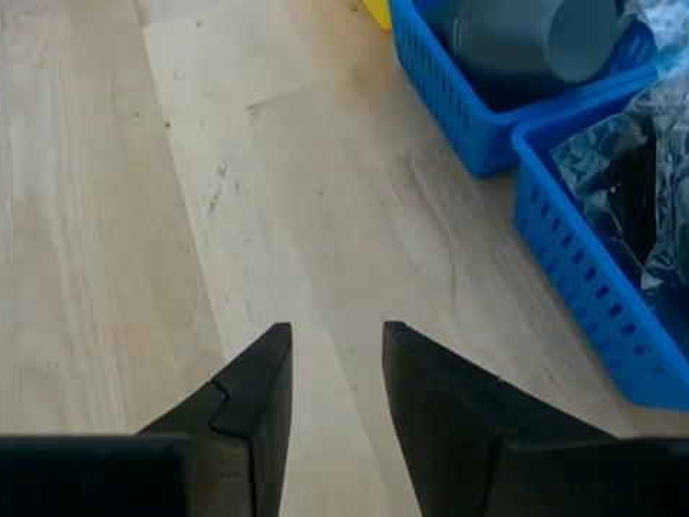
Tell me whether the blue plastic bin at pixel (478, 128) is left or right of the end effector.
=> right
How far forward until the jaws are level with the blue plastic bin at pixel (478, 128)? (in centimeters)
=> 9cm
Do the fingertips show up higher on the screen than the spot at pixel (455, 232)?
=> no
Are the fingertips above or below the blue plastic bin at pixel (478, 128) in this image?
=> below
